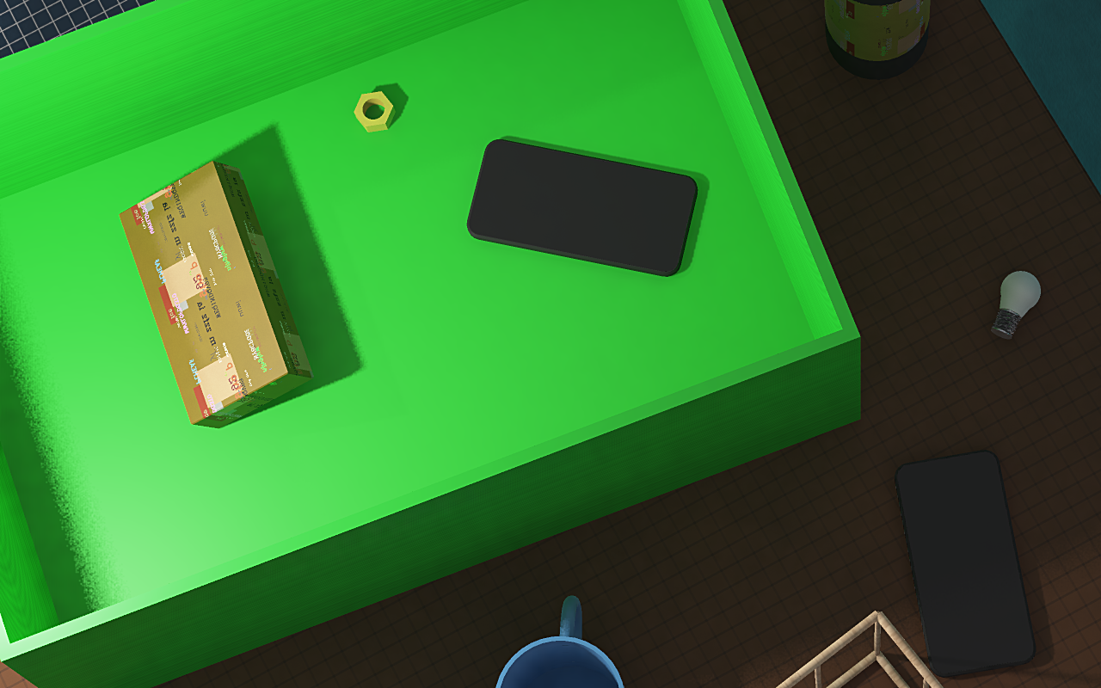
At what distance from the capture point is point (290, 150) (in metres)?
2.477

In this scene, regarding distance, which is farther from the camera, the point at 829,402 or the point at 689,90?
the point at 689,90

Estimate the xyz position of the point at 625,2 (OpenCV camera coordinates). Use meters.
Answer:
(0.056, -0.256, 2.485)

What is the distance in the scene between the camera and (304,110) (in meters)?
2.484

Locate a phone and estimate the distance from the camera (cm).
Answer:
(582, 207), 243.6 cm

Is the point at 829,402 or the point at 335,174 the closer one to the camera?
the point at 829,402

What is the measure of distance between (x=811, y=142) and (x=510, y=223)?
229 mm

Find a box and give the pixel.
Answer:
(215,295)

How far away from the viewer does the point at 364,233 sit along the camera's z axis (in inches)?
96.62

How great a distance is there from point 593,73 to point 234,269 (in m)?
0.309

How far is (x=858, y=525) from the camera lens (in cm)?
236.5

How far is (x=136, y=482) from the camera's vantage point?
2419mm

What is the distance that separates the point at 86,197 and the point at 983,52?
0.675m

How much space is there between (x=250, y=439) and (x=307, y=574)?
208 mm

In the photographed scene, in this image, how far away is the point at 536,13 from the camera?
248.9 cm

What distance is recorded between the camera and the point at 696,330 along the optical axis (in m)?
2.411

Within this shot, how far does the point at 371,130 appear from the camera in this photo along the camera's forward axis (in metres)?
2.471

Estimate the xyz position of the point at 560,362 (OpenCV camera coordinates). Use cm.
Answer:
(0.7, 1.3, 241.4)
